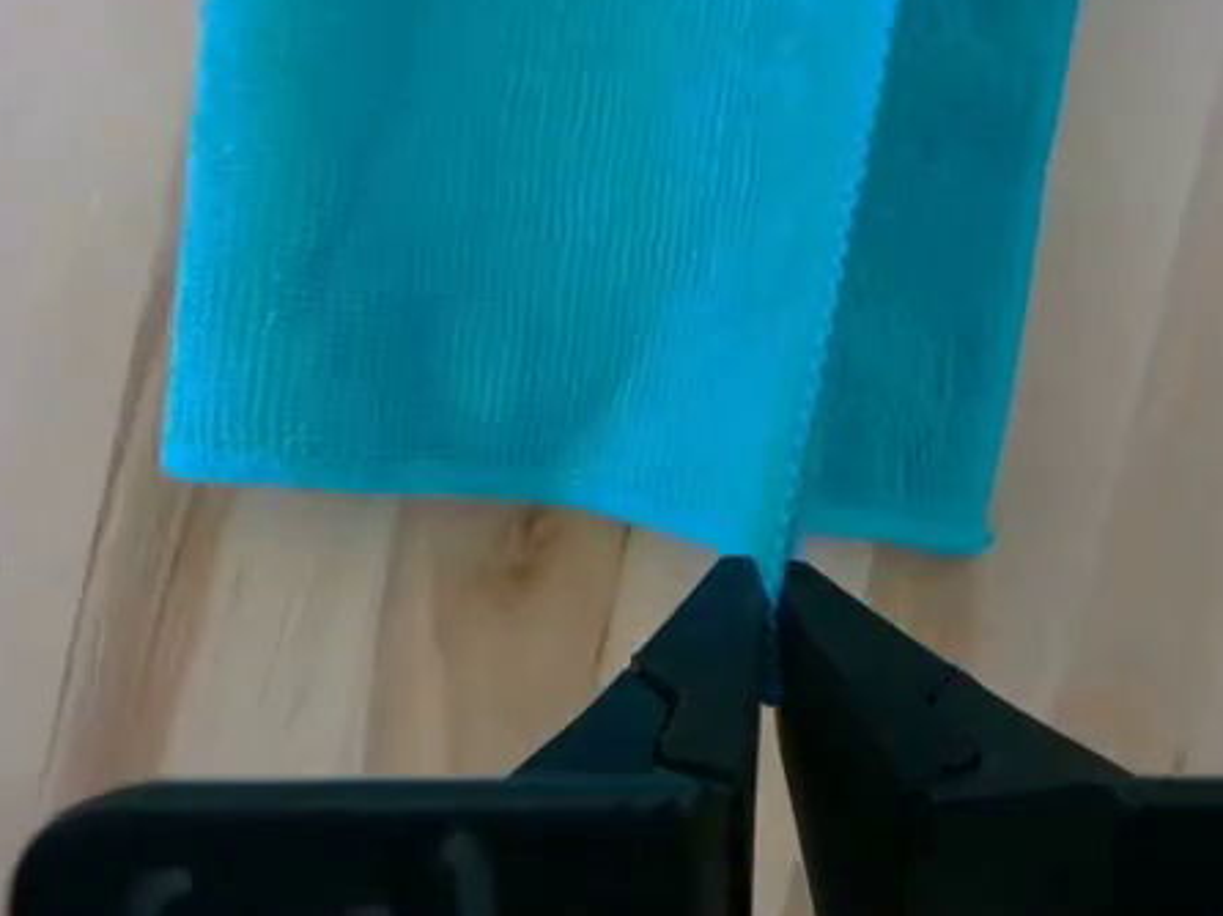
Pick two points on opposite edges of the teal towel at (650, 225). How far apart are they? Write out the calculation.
True span: about 13.9 cm
Edge pixels: (190, 182), (1029, 261)
Span in pixels = sqrt((1029 - 190)^2 + (261 - 182)^2) = 843 px
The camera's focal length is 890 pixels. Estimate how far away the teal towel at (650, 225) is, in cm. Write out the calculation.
Distance from the camera = focal length * true span / span in pixels = 890 * 13.9 / 843 = 14.7 cm
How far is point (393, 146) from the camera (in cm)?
13.9
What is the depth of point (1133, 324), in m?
0.172
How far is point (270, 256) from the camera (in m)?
0.133
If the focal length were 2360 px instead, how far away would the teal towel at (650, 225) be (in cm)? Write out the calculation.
Distance from the camera = focal length * true span / span in pixels = 2360 * 13.9 / 843 = 38.9 cm
